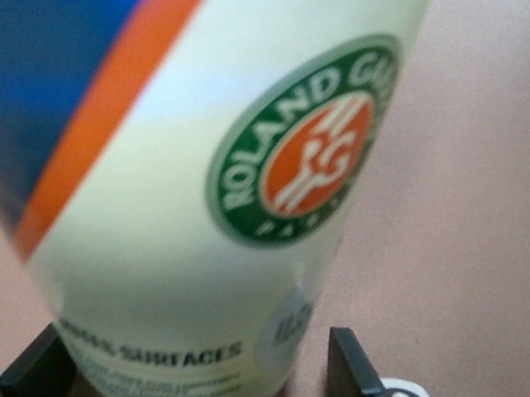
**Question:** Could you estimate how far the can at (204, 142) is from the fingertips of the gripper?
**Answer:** 12.6 cm, roughly.

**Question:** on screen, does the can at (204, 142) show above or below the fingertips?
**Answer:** The can at (204, 142) appears above the fingertips in the image.

